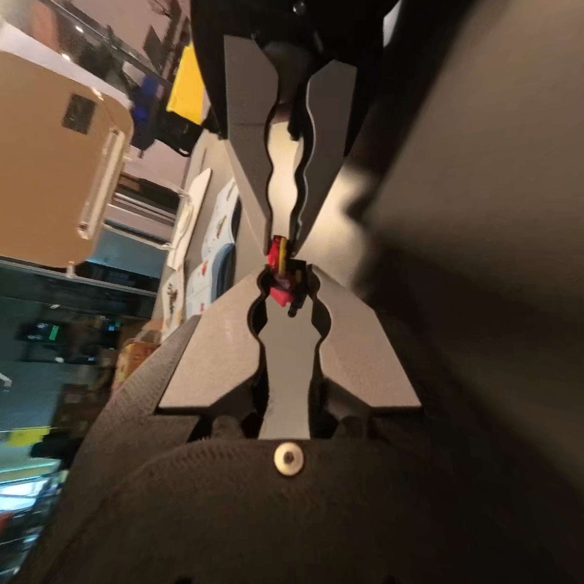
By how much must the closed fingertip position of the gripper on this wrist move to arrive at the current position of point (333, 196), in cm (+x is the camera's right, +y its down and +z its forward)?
(3.0, -5.6, 3.0)

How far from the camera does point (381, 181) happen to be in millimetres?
150

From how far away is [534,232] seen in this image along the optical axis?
89 mm

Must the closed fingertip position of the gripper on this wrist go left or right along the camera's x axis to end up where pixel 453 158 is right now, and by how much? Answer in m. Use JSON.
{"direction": "right", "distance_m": 0.078}

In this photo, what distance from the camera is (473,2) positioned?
131mm

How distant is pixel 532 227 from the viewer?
9.0cm

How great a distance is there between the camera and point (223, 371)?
7.3cm

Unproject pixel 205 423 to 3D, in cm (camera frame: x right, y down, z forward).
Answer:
(-2.2, 3.3, 6.2)

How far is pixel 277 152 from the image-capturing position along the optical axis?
0.278 metres

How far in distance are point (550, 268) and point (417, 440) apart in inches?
3.03

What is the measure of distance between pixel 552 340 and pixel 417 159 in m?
0.105

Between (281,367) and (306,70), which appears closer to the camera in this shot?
(306,70)

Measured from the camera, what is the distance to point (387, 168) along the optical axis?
0.149m

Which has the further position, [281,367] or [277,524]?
[281,367]

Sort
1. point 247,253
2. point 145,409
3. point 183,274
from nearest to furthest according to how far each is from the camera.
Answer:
point 145,409 < point 247,253 < point 183,274

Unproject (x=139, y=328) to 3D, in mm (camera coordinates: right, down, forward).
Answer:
(-1580, 380, 2537)

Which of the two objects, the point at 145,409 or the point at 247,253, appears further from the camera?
the point at 247,253

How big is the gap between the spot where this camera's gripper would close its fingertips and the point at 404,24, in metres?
0.187

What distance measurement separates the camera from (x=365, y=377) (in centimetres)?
7.2

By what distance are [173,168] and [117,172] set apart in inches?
183.55

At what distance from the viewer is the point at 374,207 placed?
149mm

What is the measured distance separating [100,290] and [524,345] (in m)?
5.117

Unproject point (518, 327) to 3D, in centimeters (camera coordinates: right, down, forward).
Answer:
(7.9, 1.2, 8.6)

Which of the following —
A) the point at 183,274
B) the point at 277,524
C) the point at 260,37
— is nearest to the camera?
the point at 277,524

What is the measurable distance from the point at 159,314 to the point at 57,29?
19.266 ft

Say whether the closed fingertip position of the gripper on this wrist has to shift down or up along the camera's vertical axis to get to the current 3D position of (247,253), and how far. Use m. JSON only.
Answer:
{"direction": "up", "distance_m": 0.027}
